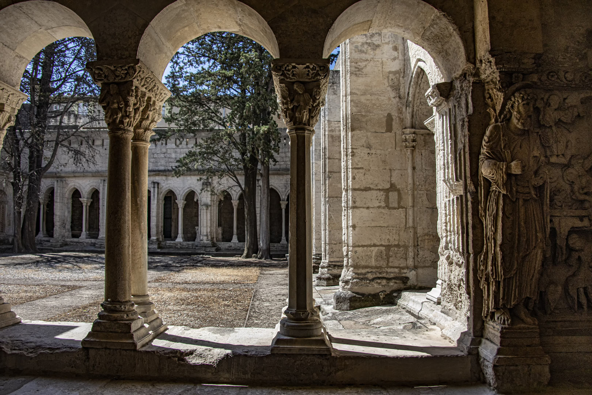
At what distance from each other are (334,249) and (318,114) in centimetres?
559

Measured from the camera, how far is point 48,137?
20844 mm

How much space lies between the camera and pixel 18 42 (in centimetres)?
412

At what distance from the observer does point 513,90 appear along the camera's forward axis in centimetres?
335

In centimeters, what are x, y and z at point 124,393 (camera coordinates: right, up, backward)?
(-128, -146, -306)

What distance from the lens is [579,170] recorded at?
3.37m

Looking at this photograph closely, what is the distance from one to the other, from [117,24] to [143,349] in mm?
2803

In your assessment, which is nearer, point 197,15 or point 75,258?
point 197,15

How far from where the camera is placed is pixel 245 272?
36.9 feet

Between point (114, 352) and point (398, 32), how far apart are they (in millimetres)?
3985

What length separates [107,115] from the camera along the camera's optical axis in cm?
362

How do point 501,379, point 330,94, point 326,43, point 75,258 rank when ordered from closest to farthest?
point 501,379 < point 326,43 < point 330,94 < point 75,258

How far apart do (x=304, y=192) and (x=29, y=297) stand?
5.95 metres

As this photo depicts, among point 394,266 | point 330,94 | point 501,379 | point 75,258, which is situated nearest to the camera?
point 501,379

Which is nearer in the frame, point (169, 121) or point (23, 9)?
point (23, 9)

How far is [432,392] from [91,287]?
727 cm

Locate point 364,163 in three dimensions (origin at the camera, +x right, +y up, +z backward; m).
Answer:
(1.10, 0.54, -6.54)

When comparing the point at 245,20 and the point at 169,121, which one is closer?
the point at 245,20

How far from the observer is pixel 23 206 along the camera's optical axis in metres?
16.5

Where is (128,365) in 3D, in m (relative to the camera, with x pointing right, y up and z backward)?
(-1.37, -1.37, -3.35)

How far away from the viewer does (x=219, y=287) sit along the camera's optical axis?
8.41m

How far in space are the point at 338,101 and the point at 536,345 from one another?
24.4ft

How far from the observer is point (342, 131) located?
686 cm
